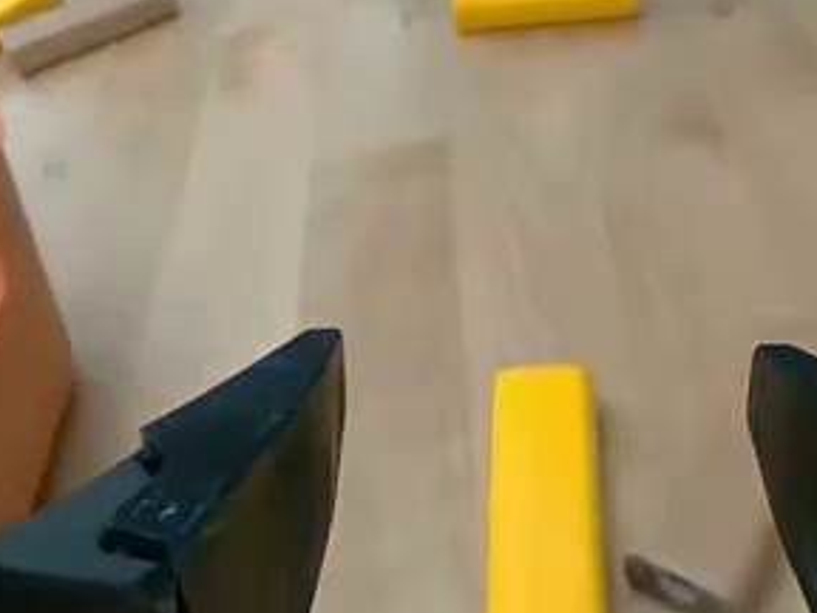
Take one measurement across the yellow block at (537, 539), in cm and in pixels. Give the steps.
Physical size ≈ 2.3 cm
Endpoints: (493, 541), (603, 538)
Apparent size = sqrt((603 - 493)^2 + (541 - 538)^2) = 110 px
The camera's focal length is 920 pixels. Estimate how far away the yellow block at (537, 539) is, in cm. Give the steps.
Distance from the camera = focal length * physical size / apparent size = 920 * 2.3 / 110 = 19.2 cm
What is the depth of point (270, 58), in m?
0.385
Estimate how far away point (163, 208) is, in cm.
31.6
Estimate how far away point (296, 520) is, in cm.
8.5
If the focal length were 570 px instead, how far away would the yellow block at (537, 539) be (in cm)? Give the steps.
Distance from the camera = focal length * physical size / apparent size = 570 * 2.3 / 110 = 11.9 cm
